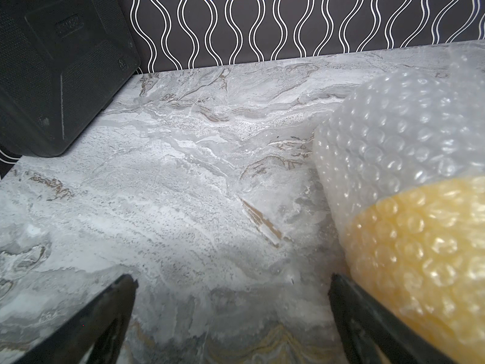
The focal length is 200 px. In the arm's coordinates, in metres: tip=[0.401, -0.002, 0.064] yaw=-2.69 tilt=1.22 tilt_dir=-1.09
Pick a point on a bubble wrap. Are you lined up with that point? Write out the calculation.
Bubble wrap: pixel (424, 187)
Where the gripper would land if lowered vertically: (242, 316)
Offset right in the picture: about 0.086 m
Offset up in the picture: about 0.030 m
Picture right, in the arm's axes = (cos(yaw), sin(yaw)) = (cos(-2.69), sin(-2.69)) = (-0.900, -0.436)
Picture up, in the arm's axes = (-sin(yaw), cos(yaw)) = (0.436, -0.900)
Move = offset right * picture right + offset up * picture up = 0.086 * (-0.900, -0.436) + 0.030 * (0.436, -0.900) = (-0.064, -0.064) m
New position = tip + move = (0.401, -0.002) + (-0.064, -0.064) = (0.337, -0.066) m
Length of the move = sqrt((-0.064)^2 + (-0.064)^2) = 0.091 m
Lined up (within 0.02 m)? 0.091 >= 0.02, so no
